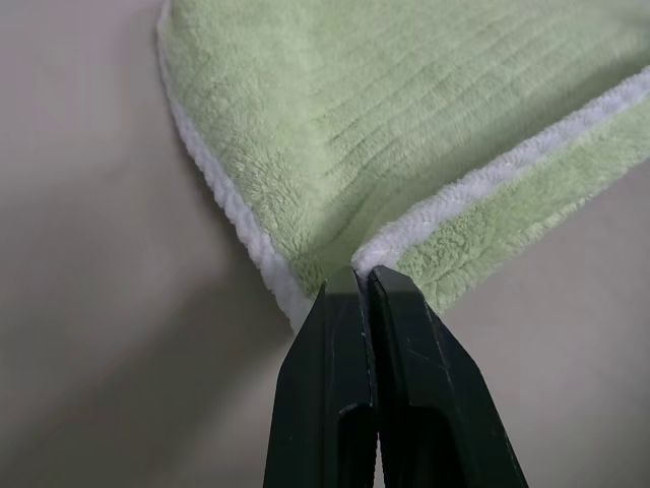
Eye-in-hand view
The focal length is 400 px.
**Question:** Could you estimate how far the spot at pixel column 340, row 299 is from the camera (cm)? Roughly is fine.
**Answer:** Looks like 8 centimetres.

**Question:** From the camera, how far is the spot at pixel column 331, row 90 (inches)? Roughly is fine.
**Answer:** Approximately 6 inches.

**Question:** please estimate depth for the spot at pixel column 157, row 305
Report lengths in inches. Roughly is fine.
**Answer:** It's 5 inches away.

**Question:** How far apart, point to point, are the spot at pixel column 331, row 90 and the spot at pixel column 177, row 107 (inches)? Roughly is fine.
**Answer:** They're about 2 inches apart.

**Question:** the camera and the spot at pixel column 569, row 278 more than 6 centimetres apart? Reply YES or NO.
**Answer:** YES.

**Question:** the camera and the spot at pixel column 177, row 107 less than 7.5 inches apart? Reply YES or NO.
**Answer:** YES.

